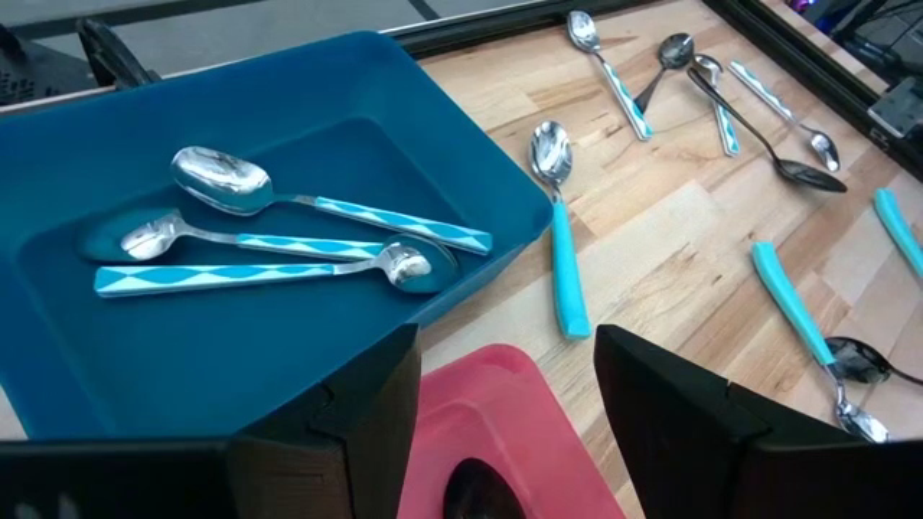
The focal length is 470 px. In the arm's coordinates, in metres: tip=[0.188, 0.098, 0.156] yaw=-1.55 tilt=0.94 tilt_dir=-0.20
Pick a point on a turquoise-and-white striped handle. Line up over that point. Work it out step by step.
Turquoise-and-white striped handle: at (338, 250)
Spot straight below the gripper: (396, 462)
Gap right in the image: about -0.048 m
Gap up in the image: about 0.119 m
Image right, in the arm's axes = (cos(yaw), sin(yaw)) = (cos(-1.55), sin(-1.55)) = (0.021, -1.000)
Image up, in the arm's axes = (-sin(yaw), cos(yaw)) = (1.000, 0.021)
Move = gap right * image right + gap up * image up = -0.048 * (0.021, -1.000) + 0.119 * (1.000, 0.021) = (0.118, 0.050) m
New position = tip + move = (0.188, 0.098) + (0.118, 0.050) = (0.306, 0.148) m
Length of the move = sqrt(0.118^2 + 0.050^2) = 0.128 m
Lined up before the move (within 0.02 m)? 0.128 >= 0.02, so no
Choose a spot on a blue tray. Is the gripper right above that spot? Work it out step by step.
Blue tray: at (178, 365)
Spot straight below the gripper: (396, 462)
Gap right in the image: about -0.118 m
Gap up in the image: about 0.042 m
Image right, in the arm's axes = (cos(yaw), sin(yaw)) = (cos(-1.55), sin(-1.55)) = (0.021, -1.000)
Image up, in the arm's axes = (-sin(yaw), cos(yaw)) = (1.000, 0.021)
Move = gap right * image right + gap up * image up = -0.118 * (0.021, -1.000) + 0.042 * (1.000, 0.021) = (0.040, 0.119) m
New position = tip + move = (0.188, 0.098) + (0.040, 0.119) = (0.228, 0.217) m
Length of the move = sqrt(0.040^2 + 0.119^2) = 0.126 m
Lined up (within 0.02 m)? 0.126 >= 0.02, so no
